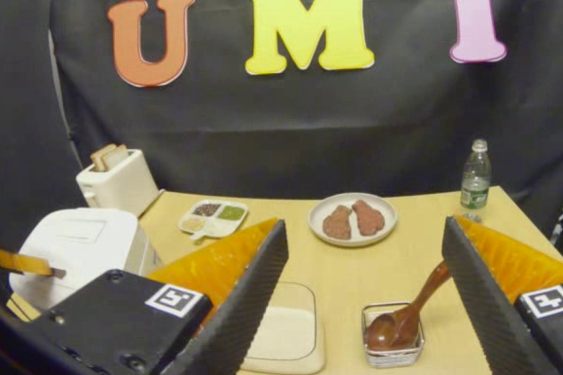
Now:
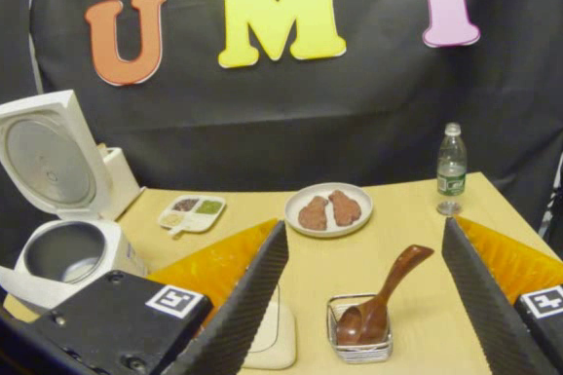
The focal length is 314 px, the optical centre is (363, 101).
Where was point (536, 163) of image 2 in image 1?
[551, 177]
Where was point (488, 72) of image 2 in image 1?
[511, 88]
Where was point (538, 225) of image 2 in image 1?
[549, 236]
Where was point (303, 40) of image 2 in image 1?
[332, 50]
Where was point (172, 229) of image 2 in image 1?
[194, 234]
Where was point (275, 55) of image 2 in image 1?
[303, 64]
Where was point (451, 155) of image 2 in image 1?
[476, 170]
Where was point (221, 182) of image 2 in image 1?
[244, 188]
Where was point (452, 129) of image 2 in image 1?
[479, 145]
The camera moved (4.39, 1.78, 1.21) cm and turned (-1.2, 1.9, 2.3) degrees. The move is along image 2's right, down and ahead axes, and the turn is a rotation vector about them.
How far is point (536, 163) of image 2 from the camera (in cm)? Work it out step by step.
Match in image 1: (551, 177)
Lens distortion: too large to triangulate
Estimated depth: about 94.2 cm
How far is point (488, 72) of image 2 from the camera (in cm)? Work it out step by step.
Match in image 1: (511, 88)
Lens distortion: too large to triangulate
Estimated depth: about 87.9 cm
